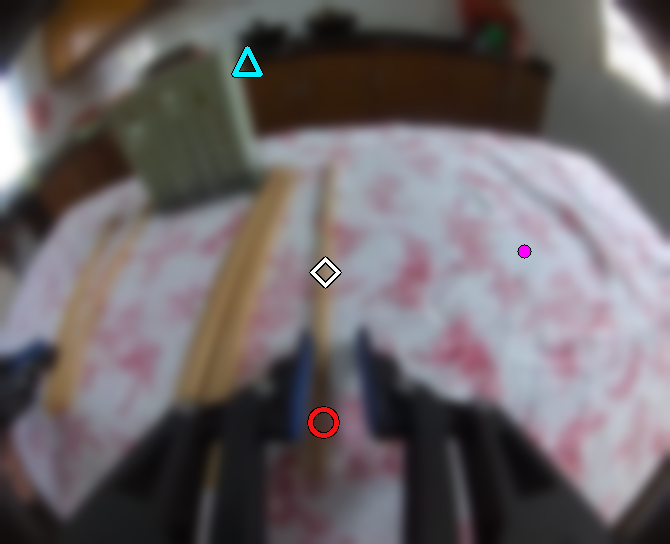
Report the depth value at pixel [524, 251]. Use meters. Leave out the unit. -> 0.160
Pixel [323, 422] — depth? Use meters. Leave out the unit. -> 0.107
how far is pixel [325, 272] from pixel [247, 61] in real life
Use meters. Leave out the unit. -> 1.381
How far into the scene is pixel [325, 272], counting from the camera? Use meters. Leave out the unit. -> 0.162
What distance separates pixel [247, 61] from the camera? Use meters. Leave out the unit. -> 0.928
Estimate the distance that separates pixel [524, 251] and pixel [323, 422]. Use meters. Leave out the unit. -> 0.181
